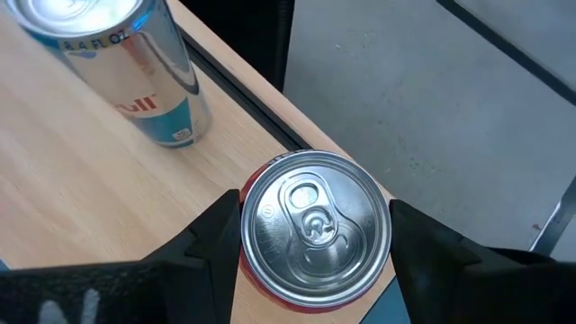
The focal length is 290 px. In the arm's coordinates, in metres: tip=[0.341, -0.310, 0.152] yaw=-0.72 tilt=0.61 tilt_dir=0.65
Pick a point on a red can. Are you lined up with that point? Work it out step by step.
Red can: at (315, 229)
Where the gripper would land if lowered straight down: (319, 212)
Offset right in the image ≈ -0.005 m
Offset up in the image ≈ -0.007 m
Image right, in the arm's axes = (cos(yaw), sin(yaw)) = (cos(-0.72), sin(-0.72)) = (0.752, -0.659)
Image up, in the arm's axes = (-sin(yaw), cos(yaw)) = (0.659, 0.752)
Move = offset right · image right + offset up · image up = -0.005 · (0.752, -0.659) + (-0.007) · (0.659, 0.752) = (-0.008, -0.002) m
New position = tip + move = (0.341, -0.310) + (-0.008, -0.002) = (0.333, -0.312) m
Distance to move = √((-0.008)² + (-0.002)²) = 0.008 m
Lined up (within 0.02 m)? 0.008 < 0.02, so yes
